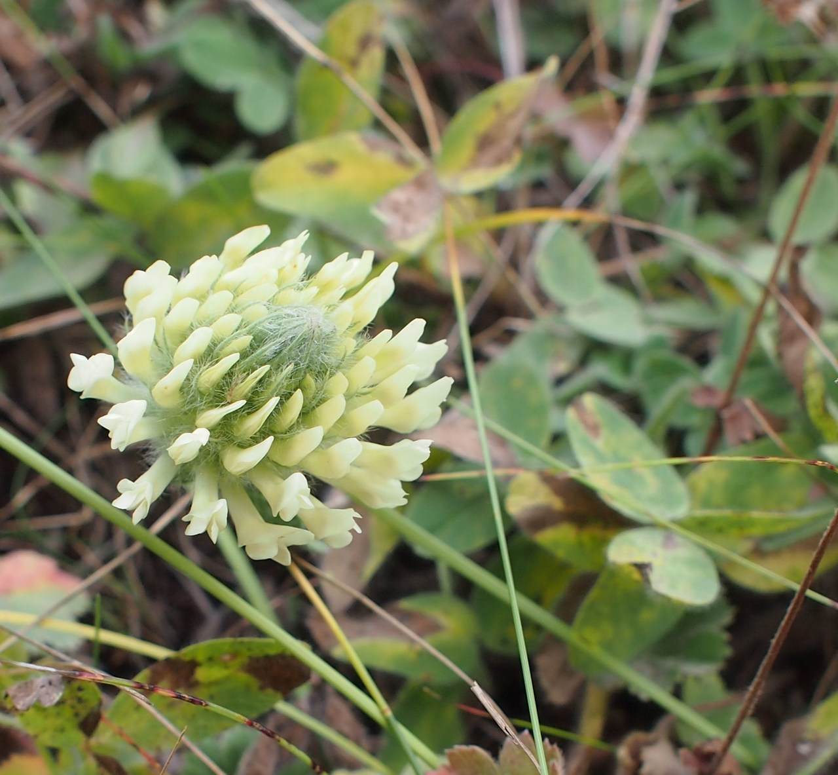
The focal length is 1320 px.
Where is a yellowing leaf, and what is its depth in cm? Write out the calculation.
Position in the image: (334, 182)
Edge pixels: (254, 185), (419, 170)
Span in pixels = sqrt((419 - 254)**2 + (185 - 170)**2) = 166 px
Real span ~ 2.2 cm
Depth = focal length * real span / span in pixels = 1320 * 2.2 / 166 = 17.5 cm
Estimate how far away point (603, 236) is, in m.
0.203
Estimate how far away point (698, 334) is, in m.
0.189
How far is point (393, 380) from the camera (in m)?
0.127
